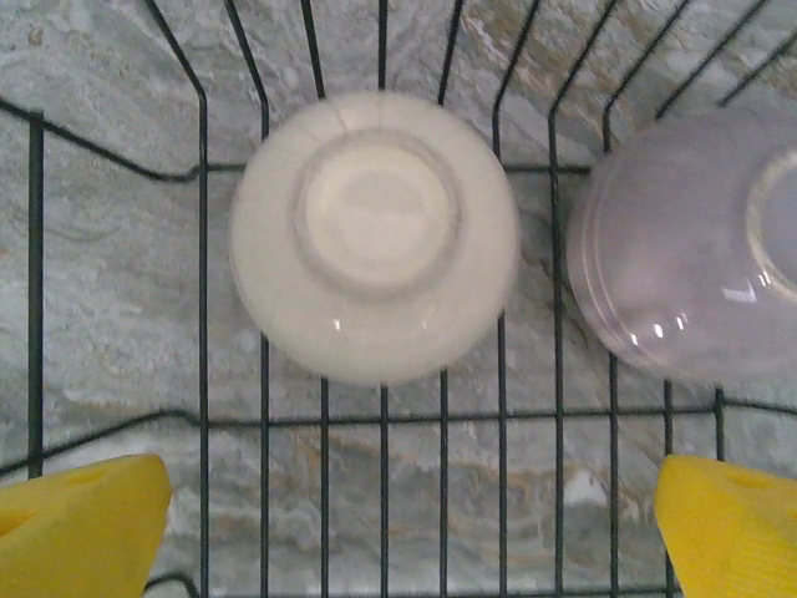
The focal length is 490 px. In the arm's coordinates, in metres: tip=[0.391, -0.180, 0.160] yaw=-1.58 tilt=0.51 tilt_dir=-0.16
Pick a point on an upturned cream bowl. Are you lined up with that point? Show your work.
Upturned cream bowl: pixel (374, 237)
Spot straight below the gripper: (387, 391)
Gap right in the image ≈ -0.007 m
Gap up in the image ≈ 0.058 m
Image right, in the arm's axes = (cos(yaw), sin(yaw)) = (cos(-1.58), sin(-1.58)) = (-0.009, -1.000)
Image up, in the arm's axes = (-sin(yaw), cos(yaw)) = (1.000, -0.009)
Move = gap right · image right + gap up · image up = -0.007 · (-0.009, -1.000) + 0.058 · (1.000, -0.009) = (0.058, 0.006) m
Goal = tip + move = (0.391, -0.180) + (0.058, 0.006) = (0.449, -0.174) m
Distance to move = √(0.058² + 0.006²) = 0.058 m
Lined up (within 0.02 m)? 0.058 ≥ 0.02, so no
